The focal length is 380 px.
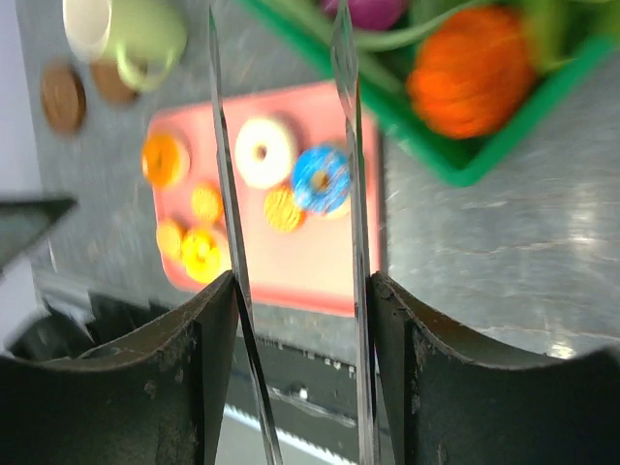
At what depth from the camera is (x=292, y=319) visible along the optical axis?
43.0 cm

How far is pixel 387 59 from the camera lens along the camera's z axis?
29.3cm

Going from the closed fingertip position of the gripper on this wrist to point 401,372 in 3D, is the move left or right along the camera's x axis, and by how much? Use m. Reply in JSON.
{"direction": "right", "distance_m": 0.027}

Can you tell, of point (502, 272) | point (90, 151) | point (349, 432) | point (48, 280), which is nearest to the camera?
point (502, 272)

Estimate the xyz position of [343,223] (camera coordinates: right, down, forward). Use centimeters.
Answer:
(3.4, -1.0, 37.0)

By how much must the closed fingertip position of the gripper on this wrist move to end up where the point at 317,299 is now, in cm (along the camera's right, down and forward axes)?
(1.2, 5.2, 25.3)

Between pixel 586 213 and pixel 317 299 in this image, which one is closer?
pixel 586 213

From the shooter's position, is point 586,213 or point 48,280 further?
point 48,280

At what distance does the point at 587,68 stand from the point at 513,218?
118mm

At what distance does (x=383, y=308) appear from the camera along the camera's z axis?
12.0cm

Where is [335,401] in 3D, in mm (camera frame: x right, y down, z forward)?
(30, 185, 416)

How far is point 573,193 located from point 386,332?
0.24 m

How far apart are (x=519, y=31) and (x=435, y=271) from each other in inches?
7.53

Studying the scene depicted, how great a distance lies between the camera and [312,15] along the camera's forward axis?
0.964ft

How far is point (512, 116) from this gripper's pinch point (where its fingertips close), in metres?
0.19

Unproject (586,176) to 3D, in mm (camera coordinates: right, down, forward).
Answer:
(198, -41, 267)

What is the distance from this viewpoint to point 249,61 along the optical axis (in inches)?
15.61

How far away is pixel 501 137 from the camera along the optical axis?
236 millimetres

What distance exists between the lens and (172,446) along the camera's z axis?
0.08m

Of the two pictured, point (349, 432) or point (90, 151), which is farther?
point (90, 151)

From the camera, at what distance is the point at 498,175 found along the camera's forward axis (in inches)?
11.65

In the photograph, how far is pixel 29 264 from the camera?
74.2 cm

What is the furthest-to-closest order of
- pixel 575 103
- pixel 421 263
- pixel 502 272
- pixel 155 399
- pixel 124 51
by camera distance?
pixel 124 51
pixel 421 263
pixel 502 272
pixel 575 103
pixel 155 399

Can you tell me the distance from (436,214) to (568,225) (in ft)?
0.31

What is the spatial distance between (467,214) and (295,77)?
208 millimetres

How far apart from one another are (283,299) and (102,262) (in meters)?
0.36

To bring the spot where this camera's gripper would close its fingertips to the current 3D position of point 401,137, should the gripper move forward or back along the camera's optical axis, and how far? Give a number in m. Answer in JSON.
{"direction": "forward", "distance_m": 0.119}
